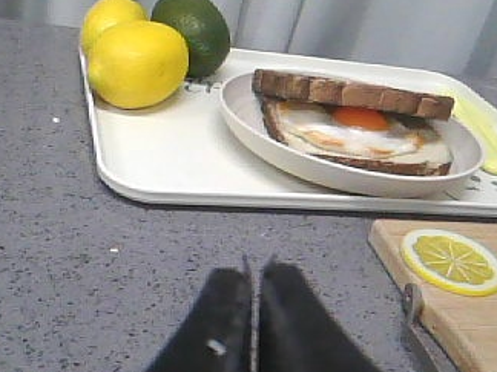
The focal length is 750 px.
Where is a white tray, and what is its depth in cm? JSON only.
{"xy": [171, 152], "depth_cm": 51.3}
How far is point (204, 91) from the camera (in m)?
0.62
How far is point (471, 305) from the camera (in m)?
0.39
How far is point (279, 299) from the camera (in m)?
0.11
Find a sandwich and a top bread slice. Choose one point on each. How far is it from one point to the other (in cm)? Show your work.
Sandwich: pixel (345, 121), depth ≈ 53.8 cm
Top bread slice: pixel (273, 83), depth ≈ 54.4 cm
Difference in the image plane ≈ 5.9 cm
Depth difference = 54.4 − 53.8 = 0.6 cm
Straight-line distance = √(difference in the image plane² + depth difference²) = √(5.9² + 0.6²) = 5.9 cm
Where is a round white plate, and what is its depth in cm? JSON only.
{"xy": [407, 189], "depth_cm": 48.9}
